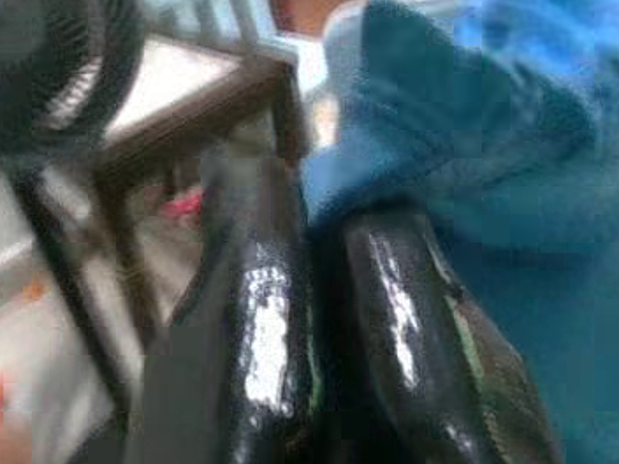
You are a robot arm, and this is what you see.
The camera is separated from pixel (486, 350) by 7 cm.
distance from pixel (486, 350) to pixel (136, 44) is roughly 62 cm
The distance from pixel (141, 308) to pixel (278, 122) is 36 cm.
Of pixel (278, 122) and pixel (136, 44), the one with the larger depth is pixel (278, 122).
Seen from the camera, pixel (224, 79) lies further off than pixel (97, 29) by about 43 cm.
